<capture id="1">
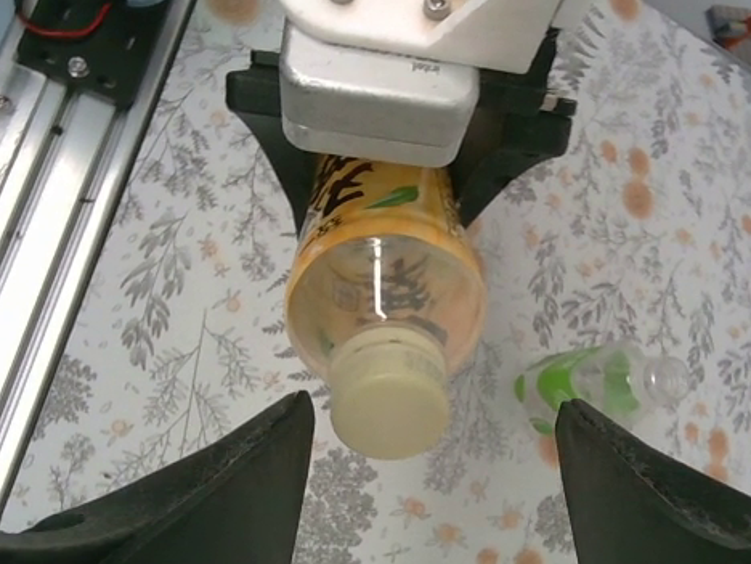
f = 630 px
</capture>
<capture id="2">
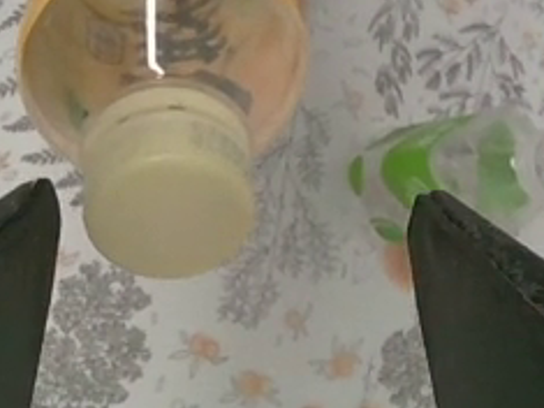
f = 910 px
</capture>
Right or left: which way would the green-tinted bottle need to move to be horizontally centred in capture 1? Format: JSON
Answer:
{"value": "left"}
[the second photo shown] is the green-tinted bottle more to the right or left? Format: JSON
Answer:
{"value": "right"}
